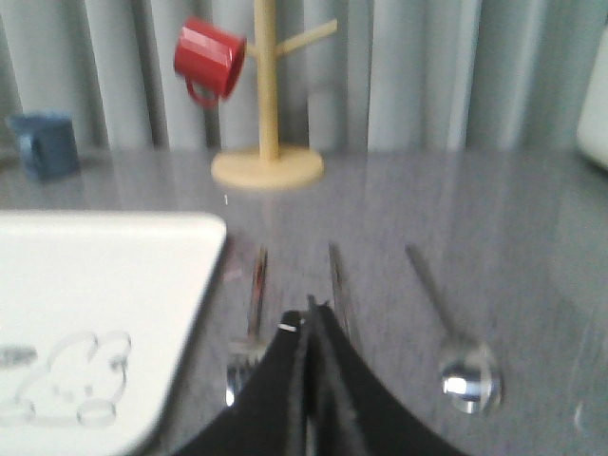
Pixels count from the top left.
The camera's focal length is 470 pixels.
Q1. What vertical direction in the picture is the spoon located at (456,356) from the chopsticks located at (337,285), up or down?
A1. down

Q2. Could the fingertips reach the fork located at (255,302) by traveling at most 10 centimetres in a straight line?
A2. no

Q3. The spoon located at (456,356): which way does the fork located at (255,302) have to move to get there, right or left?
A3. right

